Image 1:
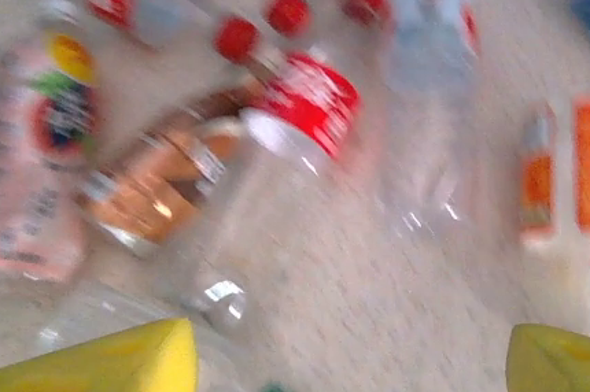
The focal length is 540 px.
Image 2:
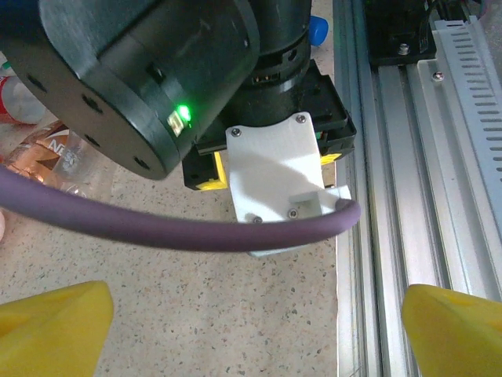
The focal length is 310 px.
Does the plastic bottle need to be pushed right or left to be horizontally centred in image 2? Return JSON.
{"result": "right"}
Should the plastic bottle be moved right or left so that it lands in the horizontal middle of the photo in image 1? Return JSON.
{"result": "left"}
